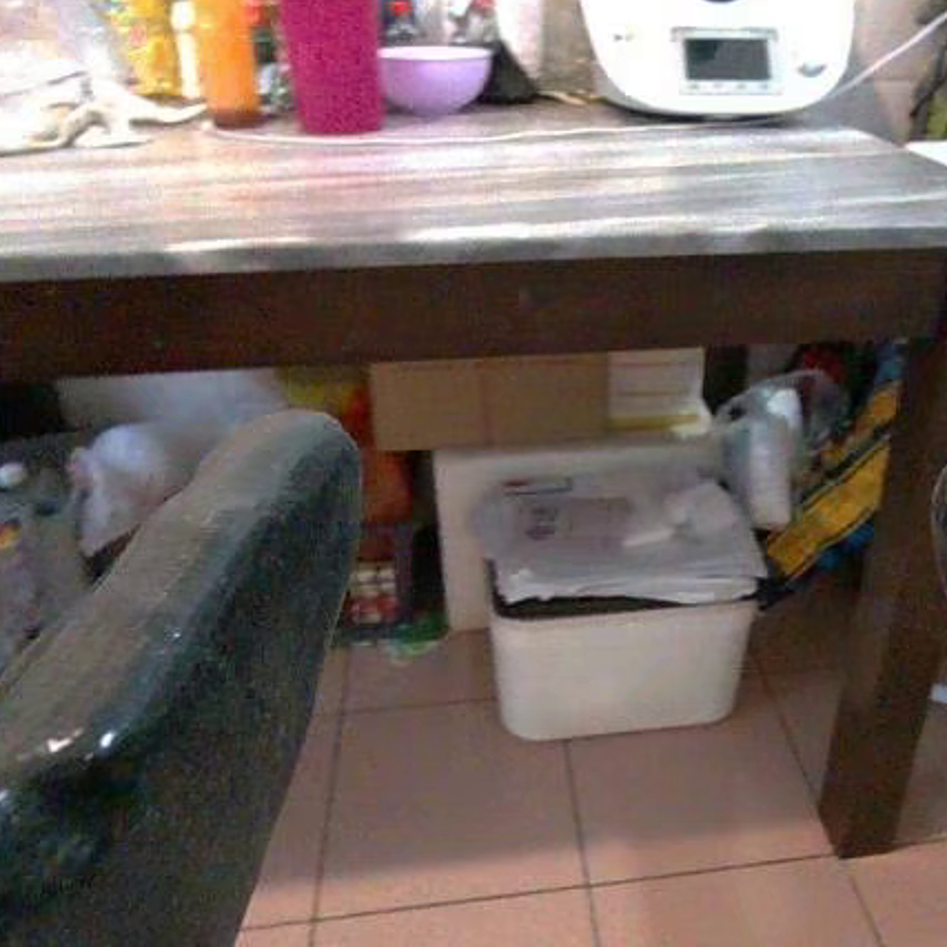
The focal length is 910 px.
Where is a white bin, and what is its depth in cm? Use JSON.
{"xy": [613, 617], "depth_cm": 96.5}
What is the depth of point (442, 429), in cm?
108.7
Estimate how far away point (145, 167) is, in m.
0.725
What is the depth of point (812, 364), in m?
1.216
